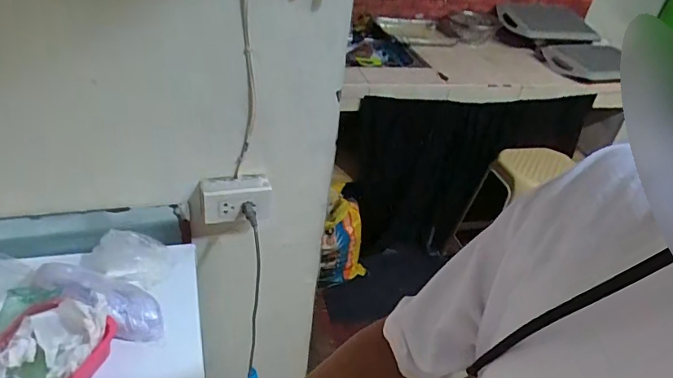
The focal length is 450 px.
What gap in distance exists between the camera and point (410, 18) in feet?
6.329

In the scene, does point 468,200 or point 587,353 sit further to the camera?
point 468,200

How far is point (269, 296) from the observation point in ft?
3.389

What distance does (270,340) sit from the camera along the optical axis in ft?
3.610

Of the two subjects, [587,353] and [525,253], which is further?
[525,253]

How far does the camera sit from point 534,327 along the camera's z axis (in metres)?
0.229

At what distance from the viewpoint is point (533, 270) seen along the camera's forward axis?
27.7cm

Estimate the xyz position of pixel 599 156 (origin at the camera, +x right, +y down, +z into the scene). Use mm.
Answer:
(160, -20, 275)

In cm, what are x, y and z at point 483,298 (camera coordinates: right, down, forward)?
(10.7, 8.0, 32.8)

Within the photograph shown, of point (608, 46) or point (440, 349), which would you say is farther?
point (608, 46)

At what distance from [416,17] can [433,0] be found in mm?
111

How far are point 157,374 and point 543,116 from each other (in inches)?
62.44

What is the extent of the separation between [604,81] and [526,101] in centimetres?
30.0

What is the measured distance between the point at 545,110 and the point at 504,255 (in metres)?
1.580

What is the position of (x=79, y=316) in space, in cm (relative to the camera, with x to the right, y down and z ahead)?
(-34.2, 17.0, 60.2)

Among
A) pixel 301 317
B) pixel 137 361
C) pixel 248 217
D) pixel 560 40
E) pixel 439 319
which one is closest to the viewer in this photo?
pixel 439 319

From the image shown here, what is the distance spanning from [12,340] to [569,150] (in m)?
1.841

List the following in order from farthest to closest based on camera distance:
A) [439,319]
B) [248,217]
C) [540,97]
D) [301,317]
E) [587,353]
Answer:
[540,97]
[301,317]
[248,217]
[439,319]
[587,353]

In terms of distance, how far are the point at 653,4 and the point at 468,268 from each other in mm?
2590

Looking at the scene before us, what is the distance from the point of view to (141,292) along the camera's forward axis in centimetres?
68.3

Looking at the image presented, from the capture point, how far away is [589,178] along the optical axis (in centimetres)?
26.8

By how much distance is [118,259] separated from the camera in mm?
743

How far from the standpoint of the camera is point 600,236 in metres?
0.242
